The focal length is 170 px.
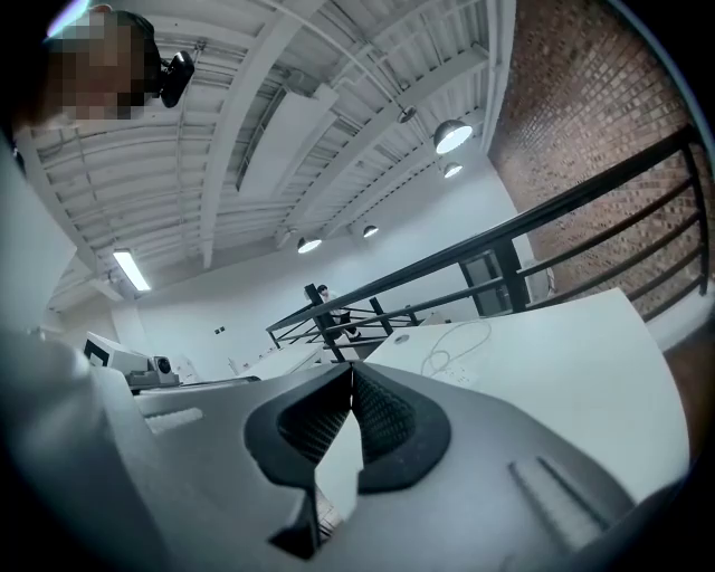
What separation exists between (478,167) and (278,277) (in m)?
6.203

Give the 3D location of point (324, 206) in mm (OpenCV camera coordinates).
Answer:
(-792, -1867, 3965)

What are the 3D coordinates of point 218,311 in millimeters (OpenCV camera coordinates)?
(-2806, 622, 2836)

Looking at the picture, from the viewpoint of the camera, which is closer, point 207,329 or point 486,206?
point 207,329

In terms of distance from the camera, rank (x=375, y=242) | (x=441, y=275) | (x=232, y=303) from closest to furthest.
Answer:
(x=232, y=303), (x=441, y=275), (x=375, y=242)

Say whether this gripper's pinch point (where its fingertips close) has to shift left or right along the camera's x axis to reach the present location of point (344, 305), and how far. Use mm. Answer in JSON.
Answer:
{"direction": "left", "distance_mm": 78}

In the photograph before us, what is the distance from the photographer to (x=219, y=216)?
2193 millimetres

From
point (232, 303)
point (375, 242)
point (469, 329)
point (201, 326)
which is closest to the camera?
point (469, 329)

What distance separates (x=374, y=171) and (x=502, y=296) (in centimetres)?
504.7

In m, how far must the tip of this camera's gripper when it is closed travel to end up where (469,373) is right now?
0.373

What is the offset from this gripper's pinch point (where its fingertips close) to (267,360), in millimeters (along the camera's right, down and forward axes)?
(-833, 703, 1292)

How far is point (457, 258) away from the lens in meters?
0.692

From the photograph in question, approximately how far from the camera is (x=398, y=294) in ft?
19.998

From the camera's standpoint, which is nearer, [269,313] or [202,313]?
[202,313]

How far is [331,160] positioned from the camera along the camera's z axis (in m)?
2.445

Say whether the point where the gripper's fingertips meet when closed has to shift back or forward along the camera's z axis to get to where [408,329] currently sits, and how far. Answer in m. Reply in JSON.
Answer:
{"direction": "forward", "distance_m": 0.602}

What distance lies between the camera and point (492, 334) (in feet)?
1.255

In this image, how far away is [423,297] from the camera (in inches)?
220.47

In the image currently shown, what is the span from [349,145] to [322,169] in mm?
637

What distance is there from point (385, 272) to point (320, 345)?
5.290 metres

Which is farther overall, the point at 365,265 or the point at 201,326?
the point at 365,265

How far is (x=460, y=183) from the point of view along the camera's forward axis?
3.994m

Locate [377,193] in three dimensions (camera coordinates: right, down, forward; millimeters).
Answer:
(542, -2262, 4071)

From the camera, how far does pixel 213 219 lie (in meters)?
1.781

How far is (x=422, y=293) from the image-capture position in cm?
558.6

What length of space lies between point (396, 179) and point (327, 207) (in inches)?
72.85

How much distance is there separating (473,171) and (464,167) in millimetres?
285
